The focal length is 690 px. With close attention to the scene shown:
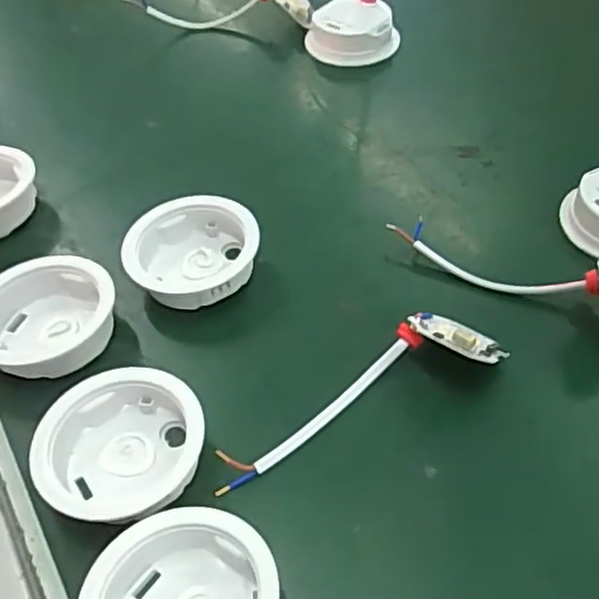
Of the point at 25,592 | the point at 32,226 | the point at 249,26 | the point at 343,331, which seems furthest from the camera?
the point at 249,26

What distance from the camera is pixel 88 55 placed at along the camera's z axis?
1.947 ft

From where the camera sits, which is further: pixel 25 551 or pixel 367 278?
pixel 367 278

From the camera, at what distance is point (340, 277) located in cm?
39.3

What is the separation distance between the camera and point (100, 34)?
0.606m

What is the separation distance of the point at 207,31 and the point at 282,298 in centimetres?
31.0

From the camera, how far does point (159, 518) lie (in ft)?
0.893

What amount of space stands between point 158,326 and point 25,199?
13.3 cm

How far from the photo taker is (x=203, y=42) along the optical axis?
1.905 feet

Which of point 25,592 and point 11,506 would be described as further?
point 11,506

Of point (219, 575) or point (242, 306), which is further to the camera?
point (242, 306)

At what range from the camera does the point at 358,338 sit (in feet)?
1.161

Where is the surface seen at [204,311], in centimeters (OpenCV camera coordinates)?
(-5.2, 0.7, 38.1)

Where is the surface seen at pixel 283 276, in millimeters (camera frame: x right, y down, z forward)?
(-9, -13, 402)

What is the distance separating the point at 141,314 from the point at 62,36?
0.338 meters

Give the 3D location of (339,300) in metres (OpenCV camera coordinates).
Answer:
(0.022, 0.001, 0.380)

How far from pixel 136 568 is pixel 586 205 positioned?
302 millimetres

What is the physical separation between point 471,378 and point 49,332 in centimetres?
22.1

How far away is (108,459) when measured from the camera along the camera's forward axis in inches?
12.27

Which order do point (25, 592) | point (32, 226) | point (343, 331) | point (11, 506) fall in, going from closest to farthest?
point (25, 592)
point (11, 506)
point (343, 331)
point (32, 226)

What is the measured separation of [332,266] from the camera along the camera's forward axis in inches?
15.73

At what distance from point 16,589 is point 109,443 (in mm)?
72

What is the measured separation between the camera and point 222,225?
1.336 ft
